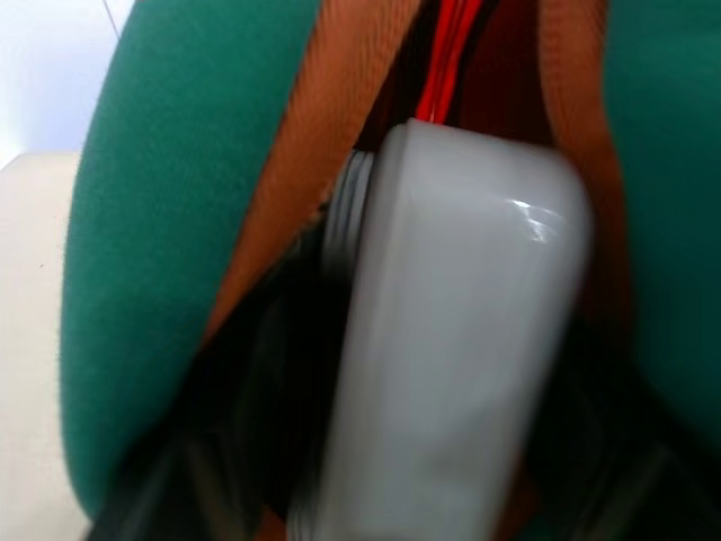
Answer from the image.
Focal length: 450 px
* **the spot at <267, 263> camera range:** 0.062 m
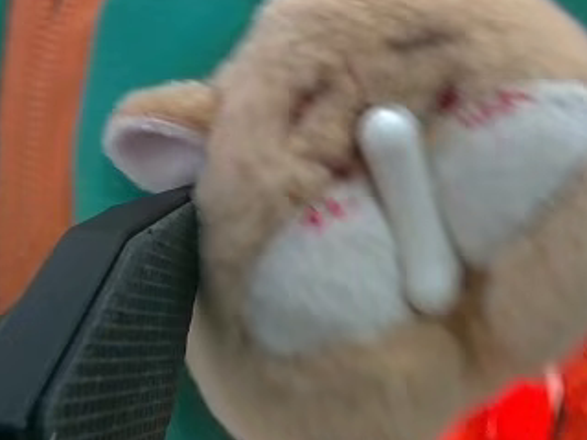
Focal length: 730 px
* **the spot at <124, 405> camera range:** 0.076 m
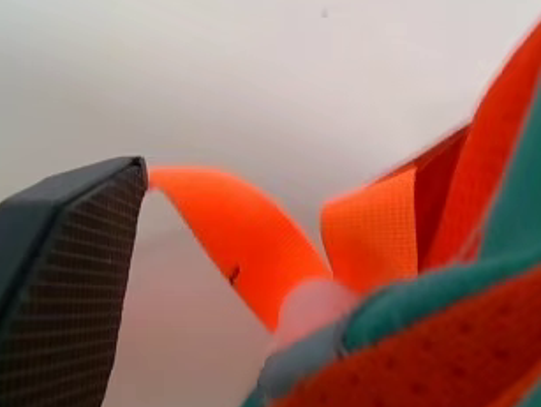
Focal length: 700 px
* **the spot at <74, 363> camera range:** 0.078 m
